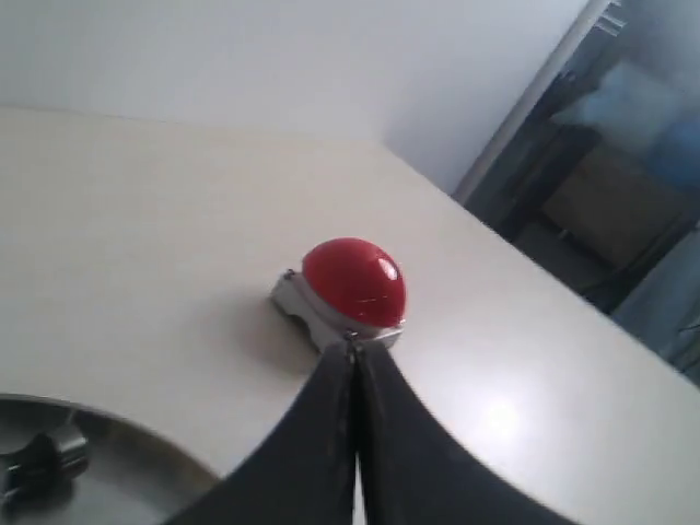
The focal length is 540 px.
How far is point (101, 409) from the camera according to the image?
0.280m

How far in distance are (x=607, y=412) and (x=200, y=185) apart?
18.42 inches

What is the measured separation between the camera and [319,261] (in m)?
0.402

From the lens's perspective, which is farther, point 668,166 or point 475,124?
point 668,166

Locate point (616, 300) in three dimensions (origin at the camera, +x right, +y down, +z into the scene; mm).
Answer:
(1036, 239, 2097)

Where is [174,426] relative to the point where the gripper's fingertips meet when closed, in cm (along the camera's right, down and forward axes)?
(-9.6, 7.0, 17.4)

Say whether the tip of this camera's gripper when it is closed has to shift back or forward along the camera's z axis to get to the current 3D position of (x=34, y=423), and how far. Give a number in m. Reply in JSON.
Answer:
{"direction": "forward", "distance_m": 0.128}

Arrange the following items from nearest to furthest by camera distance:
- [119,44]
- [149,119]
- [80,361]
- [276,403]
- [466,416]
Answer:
[80,361], [276,403], [466,416], [119,44], [149,119]

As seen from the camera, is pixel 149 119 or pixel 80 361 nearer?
pixel 80 361

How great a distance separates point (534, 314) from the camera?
0.677m

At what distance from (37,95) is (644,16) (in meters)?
3.015

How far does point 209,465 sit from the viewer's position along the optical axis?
0.277 metres

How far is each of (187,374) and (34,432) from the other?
3.60 inches

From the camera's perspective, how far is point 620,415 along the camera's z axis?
1.871 feet

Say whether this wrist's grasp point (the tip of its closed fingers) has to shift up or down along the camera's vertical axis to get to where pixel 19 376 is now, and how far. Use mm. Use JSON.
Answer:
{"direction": "down", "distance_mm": 37}

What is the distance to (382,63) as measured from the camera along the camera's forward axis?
808 mm

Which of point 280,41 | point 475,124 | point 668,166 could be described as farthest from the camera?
point 668,166

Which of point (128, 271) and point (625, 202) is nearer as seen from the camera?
point (128, 271)

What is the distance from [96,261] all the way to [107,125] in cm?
20.3

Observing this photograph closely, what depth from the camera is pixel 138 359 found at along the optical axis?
31.7 cm

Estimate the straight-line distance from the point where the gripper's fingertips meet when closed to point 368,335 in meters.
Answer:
0.286

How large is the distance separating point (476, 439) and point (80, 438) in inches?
11.06

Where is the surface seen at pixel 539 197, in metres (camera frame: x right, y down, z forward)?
(0.764, -0.163, 2.153)

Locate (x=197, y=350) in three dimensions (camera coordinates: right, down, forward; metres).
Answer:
(-0.096, 0.072, 0.344)

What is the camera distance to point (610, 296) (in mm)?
2142

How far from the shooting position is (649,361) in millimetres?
749

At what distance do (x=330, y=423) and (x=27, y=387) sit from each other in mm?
248
